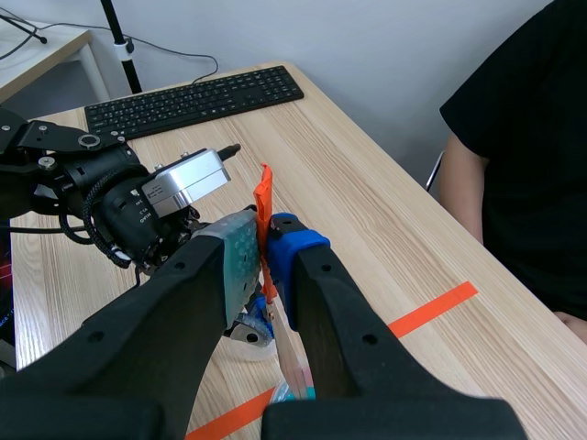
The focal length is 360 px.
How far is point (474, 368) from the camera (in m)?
0.42
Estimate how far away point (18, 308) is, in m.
0.45
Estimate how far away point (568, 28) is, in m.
0.50
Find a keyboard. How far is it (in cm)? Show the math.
Location: (198, 95)
Endpoints: (88, 127), (294, 81)
Span in the image = sqrt((294 - 88)^2 + (127 - 81)^2) = 211 px
Actual span: about 42.1 cm
Distance from the camera = focal length * actual span / span in the image = 360 * 42.1 / 211 = 71.8 cm
